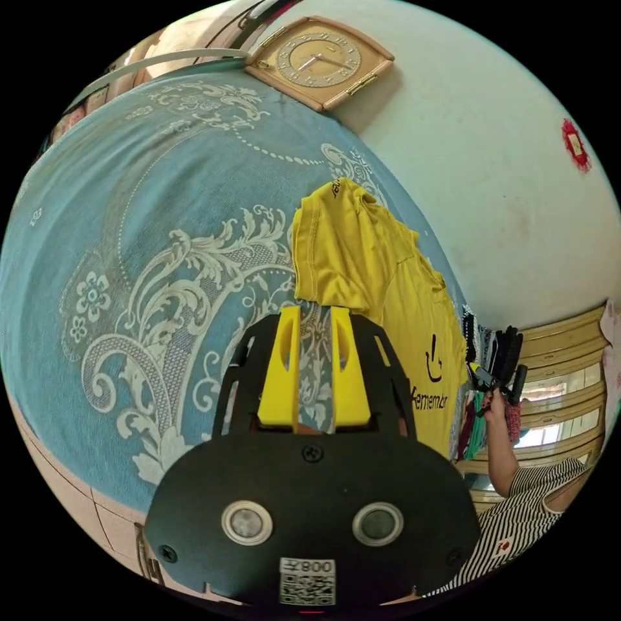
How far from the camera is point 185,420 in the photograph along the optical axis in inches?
5.56

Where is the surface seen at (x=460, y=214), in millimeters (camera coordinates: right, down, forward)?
(830, -569, 709)

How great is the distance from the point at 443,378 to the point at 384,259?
516 millimetres

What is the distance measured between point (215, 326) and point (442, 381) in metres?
0.737

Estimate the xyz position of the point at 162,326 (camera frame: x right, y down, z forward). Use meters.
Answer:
(-0.154, 0.010, 0.148)

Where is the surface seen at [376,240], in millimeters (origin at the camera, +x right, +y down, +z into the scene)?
(154, -182, 395)

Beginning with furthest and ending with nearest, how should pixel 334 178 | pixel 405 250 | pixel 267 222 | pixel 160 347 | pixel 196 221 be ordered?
pixel 405 250 → pixel 334 178 → pixel 267 222 → pixel 196 221 → pixel 160 347

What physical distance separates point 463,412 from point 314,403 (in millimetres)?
1209

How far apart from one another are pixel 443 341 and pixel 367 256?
513 millimetres

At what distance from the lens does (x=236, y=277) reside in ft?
0.679

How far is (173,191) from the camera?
0.165 m

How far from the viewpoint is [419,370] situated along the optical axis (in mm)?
437

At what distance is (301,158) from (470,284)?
1.493m

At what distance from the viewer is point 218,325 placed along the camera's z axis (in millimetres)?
185

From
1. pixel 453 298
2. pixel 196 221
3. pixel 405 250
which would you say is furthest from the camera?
pixel 453 298

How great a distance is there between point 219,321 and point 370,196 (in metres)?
0.456

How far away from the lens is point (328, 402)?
0.251 m

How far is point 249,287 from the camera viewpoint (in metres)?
0.214

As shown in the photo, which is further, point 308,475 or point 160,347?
point 160,347

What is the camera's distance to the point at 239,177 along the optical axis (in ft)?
0.751

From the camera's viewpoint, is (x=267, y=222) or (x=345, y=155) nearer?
(x=267, y=222)

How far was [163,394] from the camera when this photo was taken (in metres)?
0.135

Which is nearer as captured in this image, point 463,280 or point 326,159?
point 326,159
